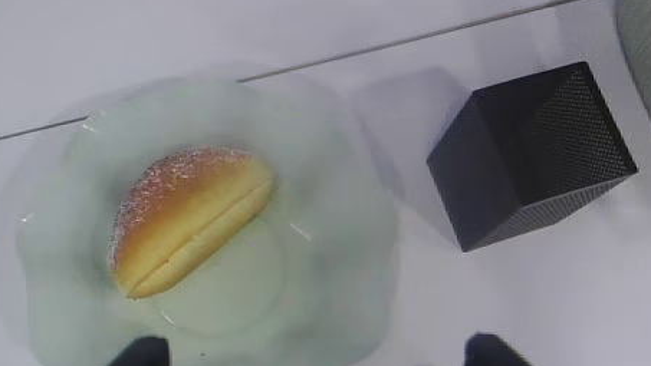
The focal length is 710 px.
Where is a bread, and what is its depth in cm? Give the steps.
Position in the image: (197, 195)
Endpoints: (112, 271), (247, 152)
Span in pixels = sqrt((247 - 112)**2 + (271 - 152)**2) = 180 px
Real span ~ 10.7 cm
Distance = focal length * real span / span in pixels = 710 * 10.7 / 180 = 42.2 cm
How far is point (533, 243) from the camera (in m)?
0.488
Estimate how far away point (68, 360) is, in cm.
39.5
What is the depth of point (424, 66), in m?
0.523
